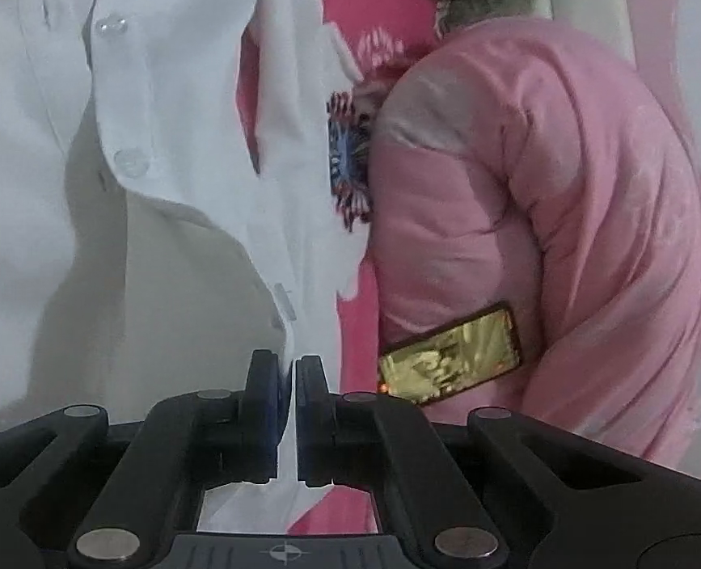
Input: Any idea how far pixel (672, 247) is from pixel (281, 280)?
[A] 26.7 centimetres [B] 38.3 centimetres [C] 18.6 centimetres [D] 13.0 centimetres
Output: [B]
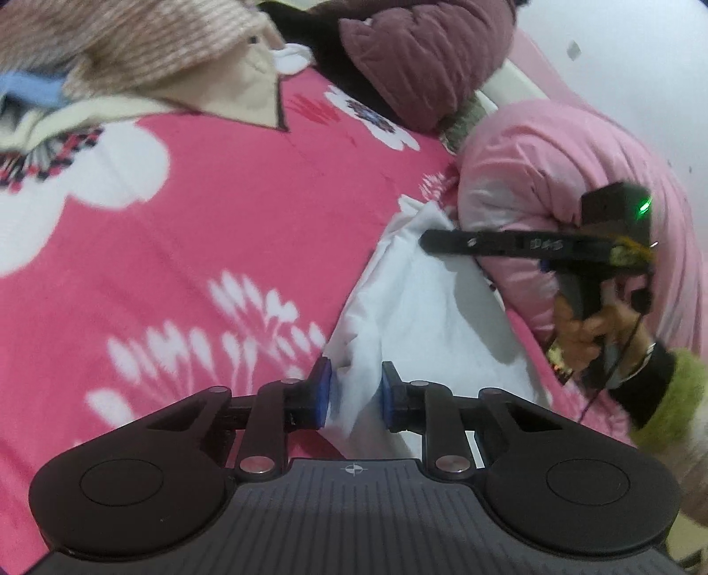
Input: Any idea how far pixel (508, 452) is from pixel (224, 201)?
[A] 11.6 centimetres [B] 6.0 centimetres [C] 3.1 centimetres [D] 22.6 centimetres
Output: [D]
